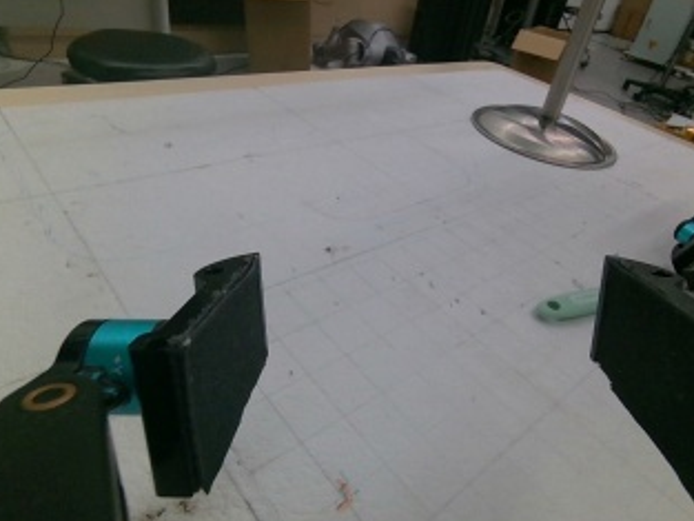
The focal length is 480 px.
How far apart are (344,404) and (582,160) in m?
0.35

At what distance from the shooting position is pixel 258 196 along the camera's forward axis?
0.993 ft

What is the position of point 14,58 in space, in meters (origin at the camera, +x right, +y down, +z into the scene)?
(-1.110, -0.677, 1.679)

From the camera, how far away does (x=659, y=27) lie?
3.37 meters

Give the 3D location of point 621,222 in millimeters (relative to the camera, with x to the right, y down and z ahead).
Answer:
(206, -28, 344)

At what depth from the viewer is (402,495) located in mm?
159

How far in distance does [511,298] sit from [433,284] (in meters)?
0.04

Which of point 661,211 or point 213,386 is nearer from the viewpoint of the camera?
point 213,386

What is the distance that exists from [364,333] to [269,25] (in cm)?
215.1

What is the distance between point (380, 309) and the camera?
23.2 centimetres

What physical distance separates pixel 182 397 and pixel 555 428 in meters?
0.17

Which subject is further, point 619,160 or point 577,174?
point 619,160

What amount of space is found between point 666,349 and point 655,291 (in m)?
0.01

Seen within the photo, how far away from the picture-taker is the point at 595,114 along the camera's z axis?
57.3cm

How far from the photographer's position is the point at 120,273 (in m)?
0.23

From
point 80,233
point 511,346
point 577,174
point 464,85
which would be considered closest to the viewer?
point 511,346

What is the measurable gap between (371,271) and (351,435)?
100mm

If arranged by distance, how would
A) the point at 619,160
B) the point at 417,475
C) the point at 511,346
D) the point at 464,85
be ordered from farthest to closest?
the point at 464,85 → the point at 619,160 → the point at 511,346 → the point at 417,475

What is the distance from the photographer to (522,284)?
0.869 ft

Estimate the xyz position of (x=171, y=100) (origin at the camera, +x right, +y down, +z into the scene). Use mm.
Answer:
(-145, -133, 409)

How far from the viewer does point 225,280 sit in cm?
8.7

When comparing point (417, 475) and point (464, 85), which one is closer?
point (417, 475)

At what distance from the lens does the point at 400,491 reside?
0.16m
